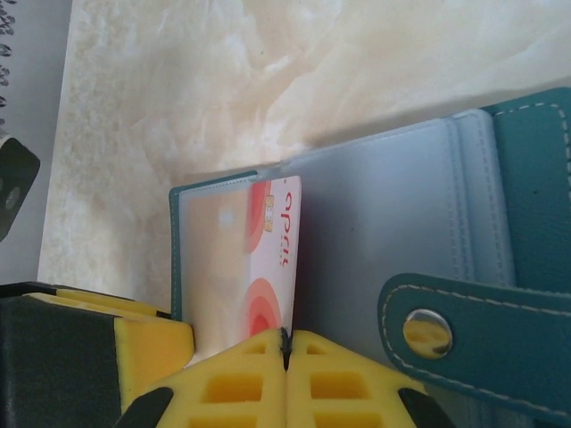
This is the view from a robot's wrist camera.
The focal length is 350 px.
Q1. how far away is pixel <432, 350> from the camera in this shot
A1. 7.3cm.

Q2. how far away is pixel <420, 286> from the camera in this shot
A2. 7.5cm.

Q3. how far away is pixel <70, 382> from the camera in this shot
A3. 11.4cm.

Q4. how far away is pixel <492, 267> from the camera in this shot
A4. 7.5cm.

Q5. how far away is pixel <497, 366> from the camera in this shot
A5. 6.5cm.

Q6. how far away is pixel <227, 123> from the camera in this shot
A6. 16.1cm.

